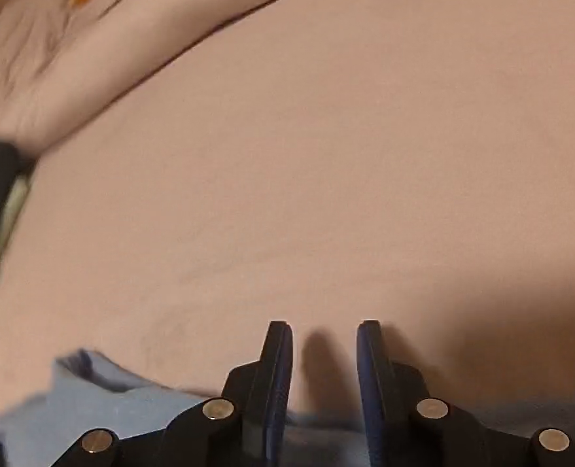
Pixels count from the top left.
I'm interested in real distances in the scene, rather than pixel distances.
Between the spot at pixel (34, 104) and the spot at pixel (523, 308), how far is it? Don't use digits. Sixty-two centimetres.
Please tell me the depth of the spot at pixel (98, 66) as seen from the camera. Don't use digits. Forty-three centimetres.
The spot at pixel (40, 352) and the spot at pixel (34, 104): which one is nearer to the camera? The spot at pixel (40, 352).
